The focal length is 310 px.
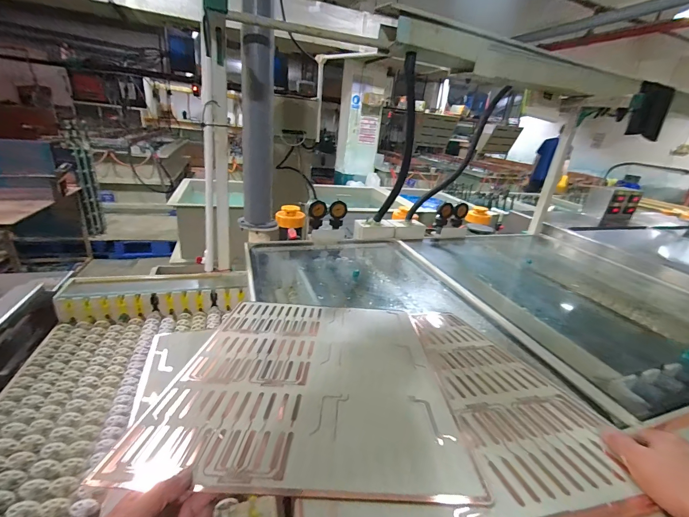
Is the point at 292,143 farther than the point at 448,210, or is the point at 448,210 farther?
the point at 292,143

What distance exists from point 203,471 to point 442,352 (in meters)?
0.439

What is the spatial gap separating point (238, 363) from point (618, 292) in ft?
5.208

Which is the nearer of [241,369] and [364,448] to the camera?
[364,448]

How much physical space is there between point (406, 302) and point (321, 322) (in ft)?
1.002

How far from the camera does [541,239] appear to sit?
5.456 ft

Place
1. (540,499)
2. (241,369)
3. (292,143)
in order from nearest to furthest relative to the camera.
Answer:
(540,499) → (241,369) → (292,143)

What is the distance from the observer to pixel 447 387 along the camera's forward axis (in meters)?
0.495

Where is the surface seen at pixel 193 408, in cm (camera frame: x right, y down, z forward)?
(-21.2, 21.2, 43.2)

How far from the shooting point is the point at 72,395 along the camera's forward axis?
2.328ft

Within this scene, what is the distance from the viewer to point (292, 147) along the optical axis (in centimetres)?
219.0

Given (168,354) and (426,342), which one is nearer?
(426,342)

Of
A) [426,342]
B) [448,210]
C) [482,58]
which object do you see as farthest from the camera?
[448,210]

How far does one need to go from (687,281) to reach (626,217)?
38.24 inches

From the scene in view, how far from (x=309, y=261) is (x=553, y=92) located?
1.366m

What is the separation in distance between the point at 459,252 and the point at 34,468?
136.5cm

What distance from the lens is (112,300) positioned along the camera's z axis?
3.245ft

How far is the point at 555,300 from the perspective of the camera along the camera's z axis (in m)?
1.043

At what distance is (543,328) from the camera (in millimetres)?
900

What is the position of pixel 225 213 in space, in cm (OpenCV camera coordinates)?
(-44.6, -17.0, 114.6)

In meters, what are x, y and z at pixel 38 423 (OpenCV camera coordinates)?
(-0.639, 0.344, 0.640)

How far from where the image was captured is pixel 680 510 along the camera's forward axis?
298 millimetres

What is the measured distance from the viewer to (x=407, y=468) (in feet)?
1.164
